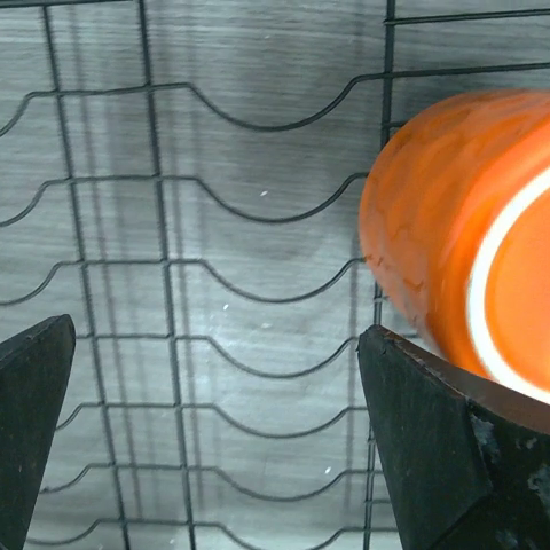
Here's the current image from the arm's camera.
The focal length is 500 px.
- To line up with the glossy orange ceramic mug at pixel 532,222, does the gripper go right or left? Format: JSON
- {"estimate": "right"}
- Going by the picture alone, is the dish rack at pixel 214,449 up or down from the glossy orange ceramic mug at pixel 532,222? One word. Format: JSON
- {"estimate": "down"}
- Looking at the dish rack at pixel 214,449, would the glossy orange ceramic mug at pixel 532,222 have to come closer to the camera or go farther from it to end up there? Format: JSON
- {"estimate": "farther"}
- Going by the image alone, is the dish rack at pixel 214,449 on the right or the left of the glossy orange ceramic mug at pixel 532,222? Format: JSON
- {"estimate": "left"}
